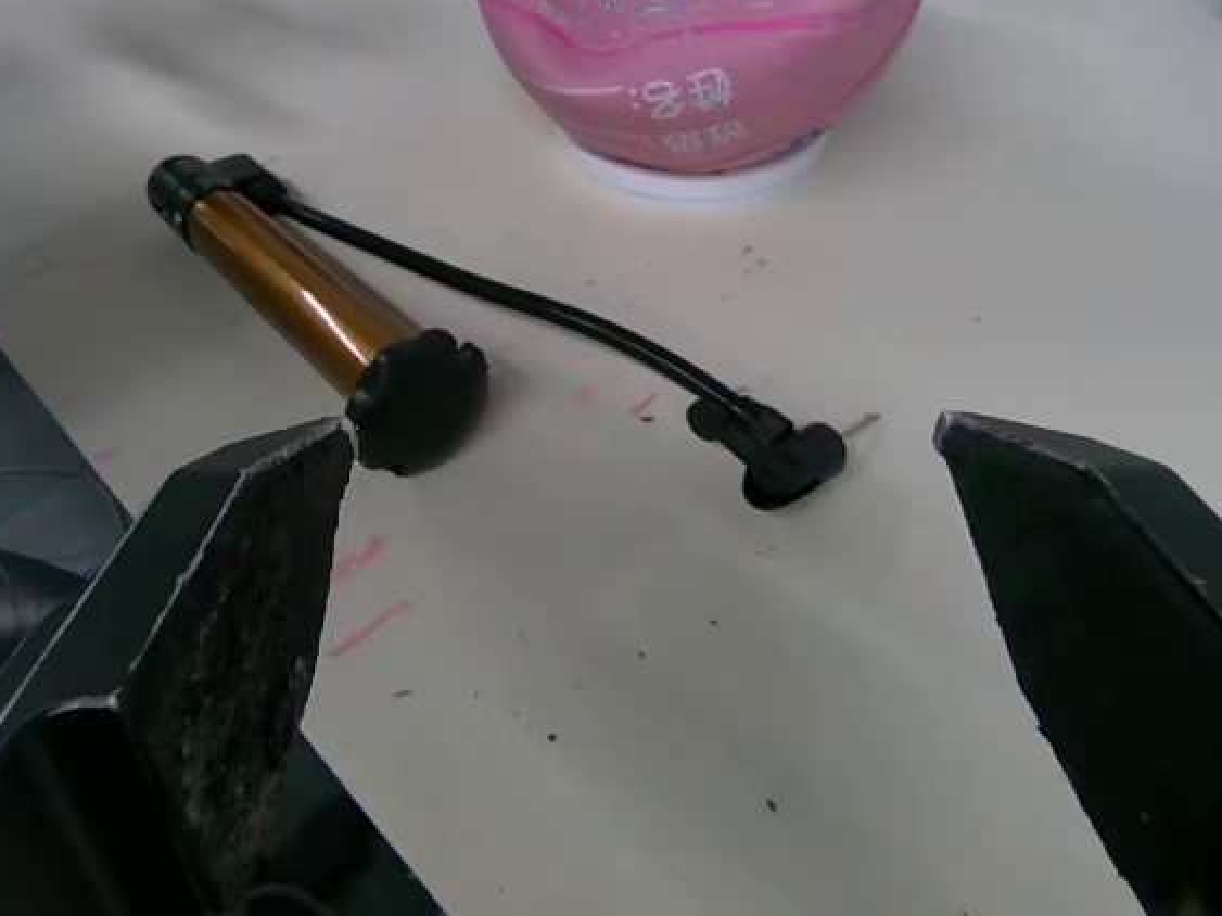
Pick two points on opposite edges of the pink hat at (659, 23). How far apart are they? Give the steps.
Physical span ≈ 14.7 cm
Edge pixels: (487, 23), (910, 23)
Span in the image = 910 - 487 = 423 px
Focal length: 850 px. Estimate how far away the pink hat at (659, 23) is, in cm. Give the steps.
Distance = focal length × physical span / span in the image = 850 × 14.7 / 423 = 29.5 cm
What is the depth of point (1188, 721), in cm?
6.4
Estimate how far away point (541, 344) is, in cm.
29.4
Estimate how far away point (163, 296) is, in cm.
32.8
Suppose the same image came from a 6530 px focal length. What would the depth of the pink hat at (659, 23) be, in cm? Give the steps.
Distance = focal length × physical span / span in the image = 6530 × 14.7 / 423 = 226.9 cm
